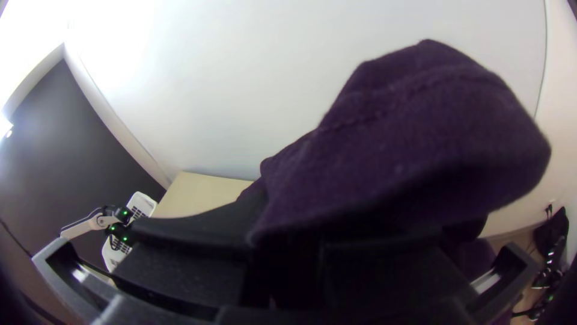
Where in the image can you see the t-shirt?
[409, 138]

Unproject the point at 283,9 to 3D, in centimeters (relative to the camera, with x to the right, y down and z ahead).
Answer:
(-1.0, -24.3, 33.8)

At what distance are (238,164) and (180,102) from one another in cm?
32.2

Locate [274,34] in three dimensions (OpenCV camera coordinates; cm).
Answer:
(-3.0, -21.1, 38.1)

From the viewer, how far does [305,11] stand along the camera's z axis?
328 millimetres

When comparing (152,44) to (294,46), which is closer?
(294,46)

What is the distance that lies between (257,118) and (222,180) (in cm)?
39.1

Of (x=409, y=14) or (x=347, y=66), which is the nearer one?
(x=409, y=14)

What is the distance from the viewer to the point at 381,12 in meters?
0.28

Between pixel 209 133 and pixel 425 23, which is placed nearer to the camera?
pixel 425 23

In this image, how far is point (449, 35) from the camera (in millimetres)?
253

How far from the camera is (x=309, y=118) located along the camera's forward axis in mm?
510

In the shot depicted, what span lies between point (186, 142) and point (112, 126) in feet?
3.42

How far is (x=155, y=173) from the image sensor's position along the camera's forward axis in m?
1.47

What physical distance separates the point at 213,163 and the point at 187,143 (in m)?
0.14

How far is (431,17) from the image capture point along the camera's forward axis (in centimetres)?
24.9

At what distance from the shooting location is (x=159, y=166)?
4.064ft

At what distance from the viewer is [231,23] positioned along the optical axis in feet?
1.29
